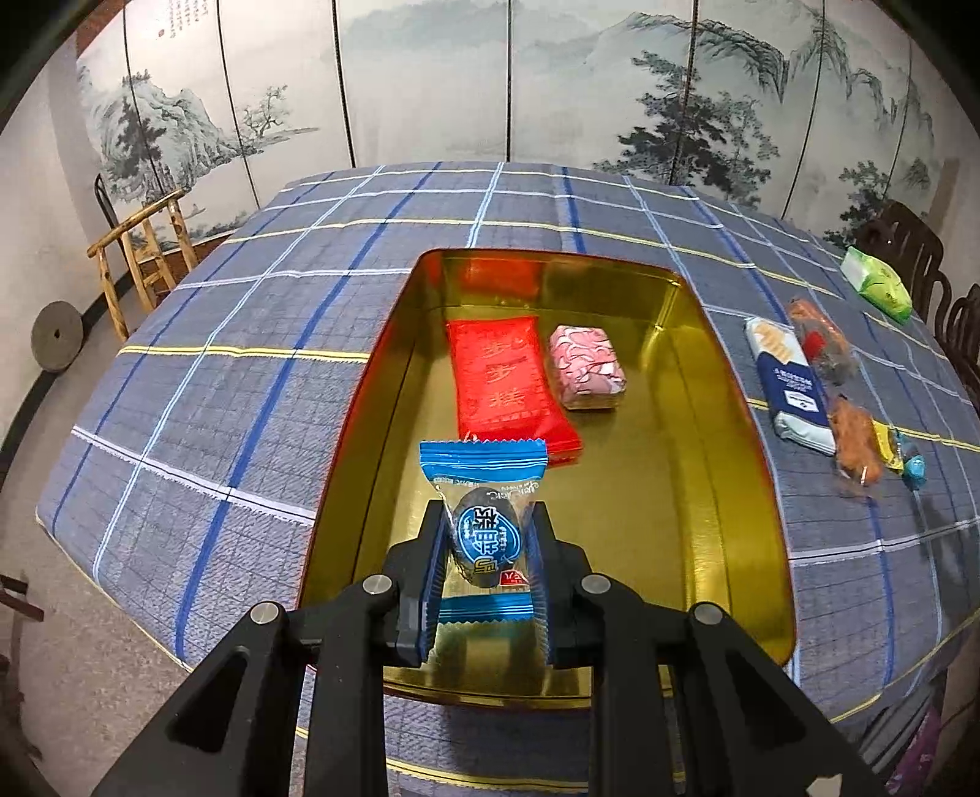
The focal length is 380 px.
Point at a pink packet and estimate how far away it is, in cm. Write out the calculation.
Location: (588, 365)
Opposite edges: (555, 372), (617, 360)
Span in pixels = √((617 − 555)² + (372 − 360)²) = 63 px
True span ≈ 3.5 cm
Distance = focal length × true span / span in pixels = 380 × 3.5 / 63 = 21.1 cm
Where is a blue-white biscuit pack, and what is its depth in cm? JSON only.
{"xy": [787, 377], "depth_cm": 20.7}
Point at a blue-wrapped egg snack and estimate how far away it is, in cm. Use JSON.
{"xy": [484, 491], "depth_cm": 11.3}
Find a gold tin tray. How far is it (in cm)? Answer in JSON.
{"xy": [729, 491], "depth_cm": 15.5}
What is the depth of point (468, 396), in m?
0.197
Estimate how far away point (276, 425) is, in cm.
20.4
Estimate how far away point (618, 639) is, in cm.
6.0
